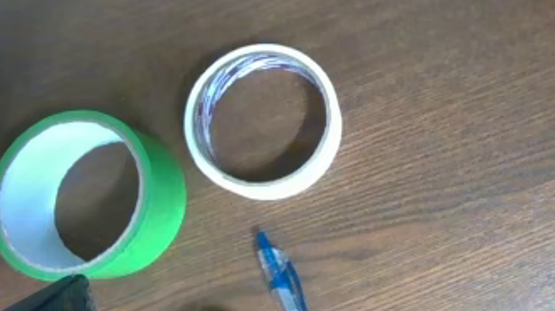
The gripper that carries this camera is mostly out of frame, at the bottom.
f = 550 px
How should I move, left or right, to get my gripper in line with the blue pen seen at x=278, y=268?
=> Left, I think.
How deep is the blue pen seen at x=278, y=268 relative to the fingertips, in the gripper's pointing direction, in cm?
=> The blue pen seen at x=278, y=268: 17.0cm.
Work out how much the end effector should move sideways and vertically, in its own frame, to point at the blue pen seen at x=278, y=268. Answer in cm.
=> Move 4.8cm left and 14.1cm down.
